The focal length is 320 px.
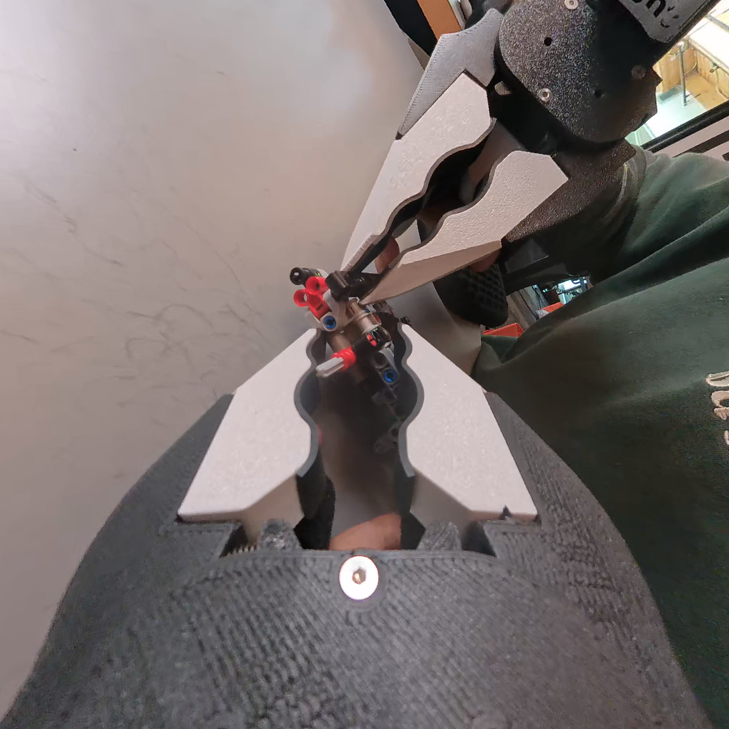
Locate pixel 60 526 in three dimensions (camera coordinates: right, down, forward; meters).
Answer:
(-0.080, 0.043, 0.085)

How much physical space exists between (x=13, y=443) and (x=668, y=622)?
26.0cm

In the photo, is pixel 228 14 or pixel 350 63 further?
pixel 350 63

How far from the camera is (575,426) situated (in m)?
0.217

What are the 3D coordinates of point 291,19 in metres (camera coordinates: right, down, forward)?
(-0.056, -0.263, 0.239)

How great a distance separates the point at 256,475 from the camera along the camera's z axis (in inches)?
2.78

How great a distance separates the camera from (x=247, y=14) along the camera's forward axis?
0.201 metres

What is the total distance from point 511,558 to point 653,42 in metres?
0.207

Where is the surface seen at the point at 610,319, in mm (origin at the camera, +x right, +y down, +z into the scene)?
(177, -33, 233)

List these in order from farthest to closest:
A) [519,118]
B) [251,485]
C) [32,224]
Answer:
[519,118]
[32,224]
[251,485]

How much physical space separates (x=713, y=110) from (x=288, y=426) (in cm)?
86.7

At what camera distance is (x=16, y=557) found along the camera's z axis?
7.8cm

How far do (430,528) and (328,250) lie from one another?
0.575ft

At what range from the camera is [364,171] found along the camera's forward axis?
0.261 meters

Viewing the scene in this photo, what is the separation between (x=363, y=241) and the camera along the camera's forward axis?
13.4 centimetres

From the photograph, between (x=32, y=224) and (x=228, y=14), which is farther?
(x=228, y=14)

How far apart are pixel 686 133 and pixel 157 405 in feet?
2.835

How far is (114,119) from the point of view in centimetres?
12.2

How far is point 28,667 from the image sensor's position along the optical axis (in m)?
0.076

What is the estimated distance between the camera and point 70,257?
0.331 ft

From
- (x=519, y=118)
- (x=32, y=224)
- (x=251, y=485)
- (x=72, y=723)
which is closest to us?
(x=72, y=723)

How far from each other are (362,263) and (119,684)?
131 millimetres
